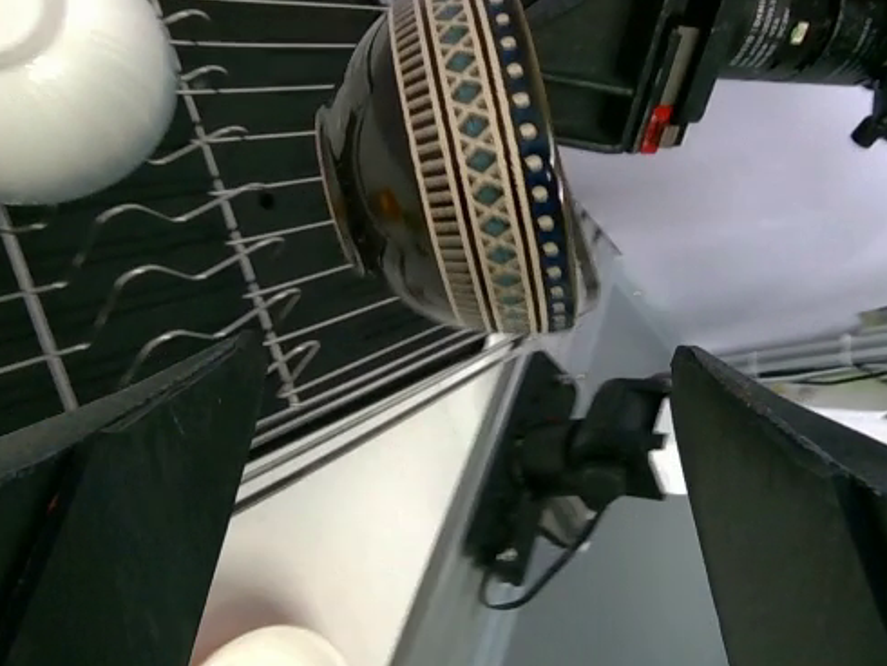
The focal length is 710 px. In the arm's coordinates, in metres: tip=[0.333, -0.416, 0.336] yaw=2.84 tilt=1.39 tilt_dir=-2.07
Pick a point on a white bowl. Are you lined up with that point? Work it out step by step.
White bowl: pixel (37, 60)
Where the gripper would land if lowered straight down: (56, 471)
Error right in the image ≈ -0.068 m
Error up in the image ≈ 0.131 m
Image right, in the arm's axes = (cos(yaw), sin(yaw)) = (cos(2.84), sin(2.84)) = (-0.955, 0.297)
Image up, in the arm's axes = (-sin(yaw), cos(yaw)) = (-0.297, -0.955)
Move = error right · image right + error up · image up = -0.068 · (-0.955, 0.297) + 0.131 · (-0.297, -0.955) = (0.026, -0.145) m
Goal = tip + move = (0.333, -0.416) + (0.026, -0.145) = (0.359, -0.561) m
Distance to move = √(0.026² + (-0.145)²) = 0.147 m
Lined up (within 0.02 m)? 0.147 ≥ 0.02, so no
